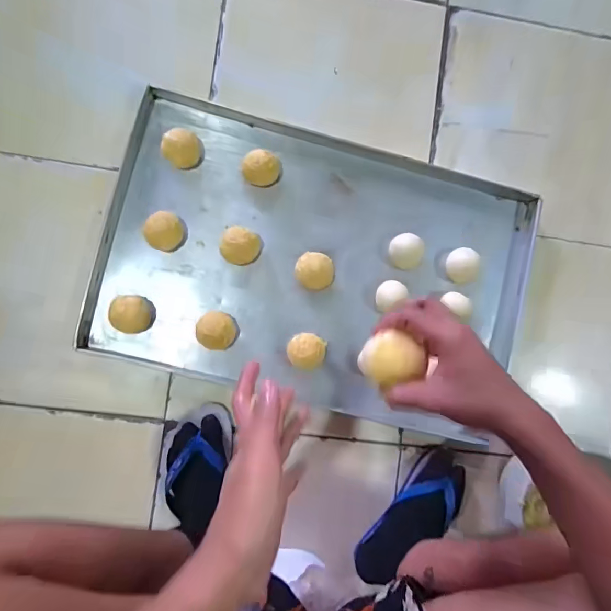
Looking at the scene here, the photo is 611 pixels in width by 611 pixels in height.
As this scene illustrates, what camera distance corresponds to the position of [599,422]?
0.721 m

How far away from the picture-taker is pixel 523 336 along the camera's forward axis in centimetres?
69.2

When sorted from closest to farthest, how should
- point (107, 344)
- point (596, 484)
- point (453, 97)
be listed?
point (596, 484) < point (107, 344) < point (453, 97)

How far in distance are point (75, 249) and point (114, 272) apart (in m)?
0.082

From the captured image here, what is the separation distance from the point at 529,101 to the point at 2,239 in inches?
37.96

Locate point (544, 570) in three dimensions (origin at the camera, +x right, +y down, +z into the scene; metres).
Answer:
(0.250, 0.278, 0.409)

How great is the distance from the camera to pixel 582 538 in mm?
293

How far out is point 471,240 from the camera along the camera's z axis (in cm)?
71.9

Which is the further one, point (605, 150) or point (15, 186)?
point (605, 150)

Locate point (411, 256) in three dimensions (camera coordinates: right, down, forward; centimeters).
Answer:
(18.6, -8.6, 68.4)

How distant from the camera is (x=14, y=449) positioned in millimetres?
635

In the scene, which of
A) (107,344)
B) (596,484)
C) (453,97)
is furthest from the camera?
(453,97)

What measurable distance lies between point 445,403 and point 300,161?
19.03 inches

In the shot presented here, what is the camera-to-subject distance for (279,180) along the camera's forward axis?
0.658 m

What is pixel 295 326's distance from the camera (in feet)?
2.210

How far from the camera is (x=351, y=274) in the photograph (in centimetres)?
68.3

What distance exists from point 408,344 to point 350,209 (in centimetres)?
36.9

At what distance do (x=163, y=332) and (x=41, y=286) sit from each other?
0.212m

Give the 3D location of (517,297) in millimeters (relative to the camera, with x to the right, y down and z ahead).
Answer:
(375, -13, 692)

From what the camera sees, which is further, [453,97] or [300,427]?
[453,97]

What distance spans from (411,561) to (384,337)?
1.232 ft

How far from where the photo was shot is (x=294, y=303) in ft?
2.208
